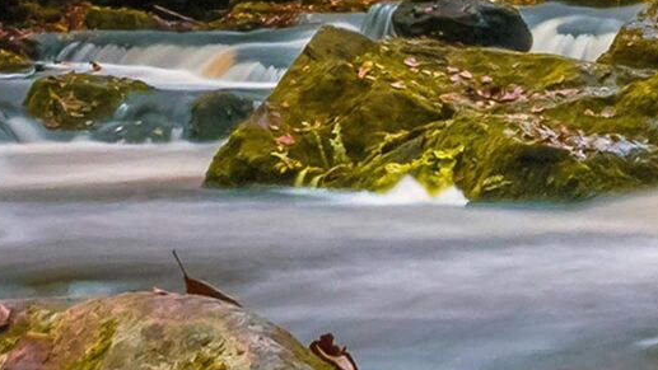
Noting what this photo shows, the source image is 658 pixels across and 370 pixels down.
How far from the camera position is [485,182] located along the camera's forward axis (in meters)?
6.68

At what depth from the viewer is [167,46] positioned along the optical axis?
50.9ft

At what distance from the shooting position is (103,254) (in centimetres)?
576

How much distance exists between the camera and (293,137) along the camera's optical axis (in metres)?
7.65

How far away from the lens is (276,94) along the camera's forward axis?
819 centimetres

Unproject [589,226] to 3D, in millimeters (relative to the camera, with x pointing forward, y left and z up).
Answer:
(6149, -1389, -224)

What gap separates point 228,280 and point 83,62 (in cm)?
1085

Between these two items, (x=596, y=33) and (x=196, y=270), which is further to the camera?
(x=596, y=33)

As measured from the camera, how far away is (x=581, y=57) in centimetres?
1349

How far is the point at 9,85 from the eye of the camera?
13.0 metres

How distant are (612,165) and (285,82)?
2.56m

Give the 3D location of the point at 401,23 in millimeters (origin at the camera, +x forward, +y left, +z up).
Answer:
(12996, -816, 1819)

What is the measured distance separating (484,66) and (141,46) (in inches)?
313

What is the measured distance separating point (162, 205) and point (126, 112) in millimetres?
4022

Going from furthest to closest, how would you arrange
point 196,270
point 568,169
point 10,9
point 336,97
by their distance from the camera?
point 10,9, point 336,97, point 568,169, point 196,270

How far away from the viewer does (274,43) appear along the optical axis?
588 inches

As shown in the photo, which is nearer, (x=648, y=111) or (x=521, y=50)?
(x=648, y=111)

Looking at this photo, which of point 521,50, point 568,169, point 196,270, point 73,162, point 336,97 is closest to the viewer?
point 196,270

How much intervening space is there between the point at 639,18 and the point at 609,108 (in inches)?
171

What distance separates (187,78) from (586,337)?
1040 cm

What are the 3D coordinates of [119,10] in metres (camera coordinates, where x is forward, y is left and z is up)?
(18.15, 3.31, 2.75)

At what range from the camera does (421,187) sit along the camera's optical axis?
6893 mm

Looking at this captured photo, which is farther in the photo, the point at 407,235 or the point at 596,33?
the point at 596,33
